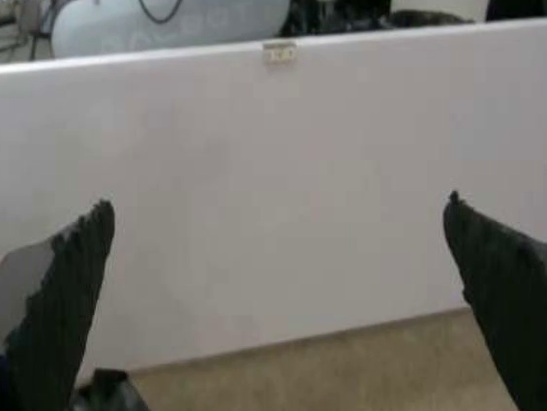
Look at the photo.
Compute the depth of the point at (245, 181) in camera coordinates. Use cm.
71.8
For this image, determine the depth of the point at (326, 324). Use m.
0.860
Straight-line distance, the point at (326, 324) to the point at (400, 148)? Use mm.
267
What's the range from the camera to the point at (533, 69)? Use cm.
78.4
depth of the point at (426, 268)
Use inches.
34.6
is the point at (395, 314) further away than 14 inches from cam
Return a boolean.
True
